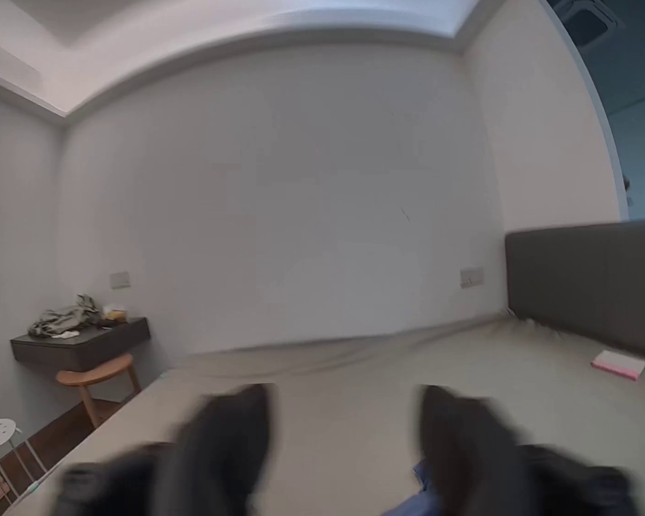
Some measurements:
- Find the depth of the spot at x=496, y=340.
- 99 cm
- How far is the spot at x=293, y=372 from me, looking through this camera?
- 104 cm
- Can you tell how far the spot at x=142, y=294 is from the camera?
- 138 cm
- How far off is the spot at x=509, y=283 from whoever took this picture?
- 133 cm
